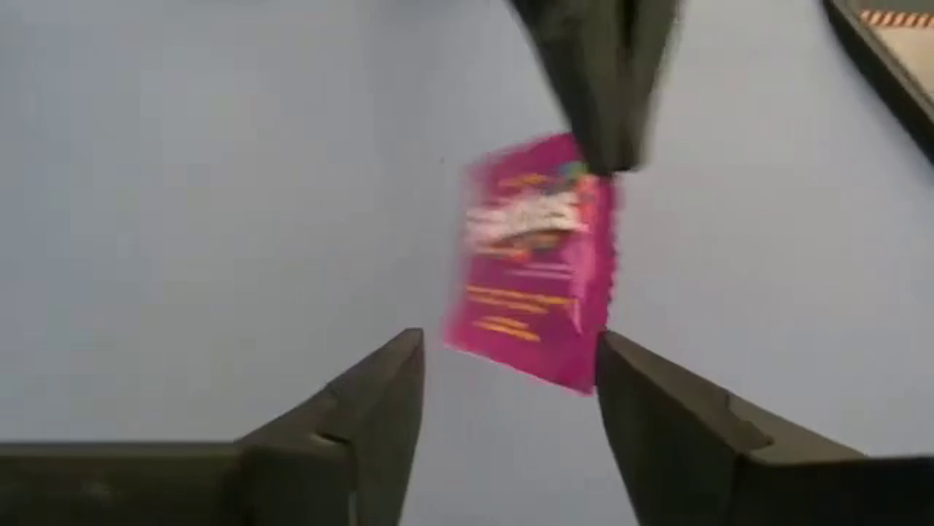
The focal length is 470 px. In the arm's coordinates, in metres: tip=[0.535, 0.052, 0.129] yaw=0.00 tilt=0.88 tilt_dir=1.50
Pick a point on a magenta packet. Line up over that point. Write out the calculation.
Magenta packet: pixel (546, 233)
Spot straight below the gripper: (469, 439)
Error right in the picture: about 0.009 m
Error up in the picture: about 0.030 m
Picture right, in the arm's axes = (cos(yaw), sin(yaw)) = (cos(0.00), sin(0.00)) = (1.000, 0.000)
Picture up, in the arm's axes = (-sin(yaw), cos(yaw)) = (0.000, 1.000)
Move = error right * picture right + error up * picture up = 0.009 * (1.000, 0.000) + 0.030 * (0.000, 1.000) = (0.009, 0.030) m
New position = tip + move = (0.535, 0.052) + (0.009, 0.030) = (0.544, 0.082) m
Length of the move = sqrt(0.009^2 + 0.030^2) = 0.031 m
Lined up before the move (within 0.02 m)? 0.031 >= 0.02, so no
